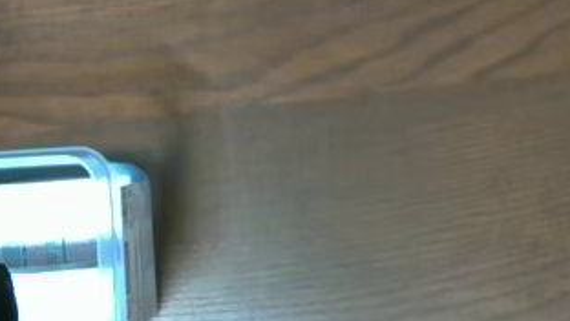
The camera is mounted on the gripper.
[request] Estimate the distance from the camera to the spot at 167,219. Give it in centimetres. Leave out the unit.
[reply] 41
[request] Estimate the distance from the camera to the spot at 238,243. Give it in centimetres. Leave out the unit.
[reply] 41
[request] If you measured straight from the spot at 238,243 to the spot at 563,239 with a ruler, what would you get? Give it in centimetres. Leave out the unit.
[reply] 21
[request] For this image, determine the depth of the spot at 128,232. Give it in centimetres. Leave out the unit.
[reply] 37
[request] What depth would a depth sensor at the camera report for the spot at 384,119? Give it in centimetres. Leave out the unit.
[reply] 39
[request] Give me the depth of the spot at 263,59. Give it in centimetres. Leave out the unit.
[reply] 40
[request] Camera distance of the spot at 563,239? Give it in centimetres. Leave out the unit.
[reply] 38
